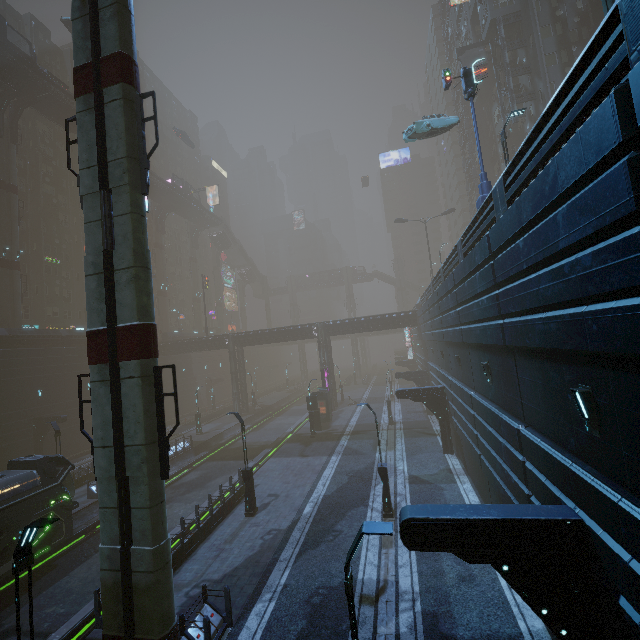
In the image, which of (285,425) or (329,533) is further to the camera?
(285,425)

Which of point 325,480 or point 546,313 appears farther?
point 325,480

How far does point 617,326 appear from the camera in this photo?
4.72m

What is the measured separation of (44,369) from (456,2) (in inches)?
2799

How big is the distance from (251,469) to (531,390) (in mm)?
15026

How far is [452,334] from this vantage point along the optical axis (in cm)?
1800

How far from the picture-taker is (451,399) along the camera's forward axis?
21391mm

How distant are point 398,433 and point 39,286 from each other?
1972 inches

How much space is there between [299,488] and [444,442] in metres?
11.2

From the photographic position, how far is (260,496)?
20047 millimetres

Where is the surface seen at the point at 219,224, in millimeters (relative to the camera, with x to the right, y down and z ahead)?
(-22514, -21394, 71688)

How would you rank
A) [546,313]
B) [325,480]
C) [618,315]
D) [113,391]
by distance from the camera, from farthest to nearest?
[325,480] > [113,391] > [546,313] > [618,315]

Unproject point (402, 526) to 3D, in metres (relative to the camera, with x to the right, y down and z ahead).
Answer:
(1.83, 4.59, 7.11)

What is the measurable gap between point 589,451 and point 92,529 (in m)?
26.0

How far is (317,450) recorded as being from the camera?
27672 millimetres

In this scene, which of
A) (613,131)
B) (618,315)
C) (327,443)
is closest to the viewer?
(613,131)

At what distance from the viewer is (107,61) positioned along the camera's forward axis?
1056cm

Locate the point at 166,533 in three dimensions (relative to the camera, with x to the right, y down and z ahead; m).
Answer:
(-4.67, 6.50, 9.74)

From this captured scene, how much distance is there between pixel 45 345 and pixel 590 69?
45316mm

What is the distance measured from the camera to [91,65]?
10.7 metres

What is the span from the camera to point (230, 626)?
1058 cm

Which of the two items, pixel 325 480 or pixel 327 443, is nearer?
pixel 325 480

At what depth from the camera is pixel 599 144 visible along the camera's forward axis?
4.61m
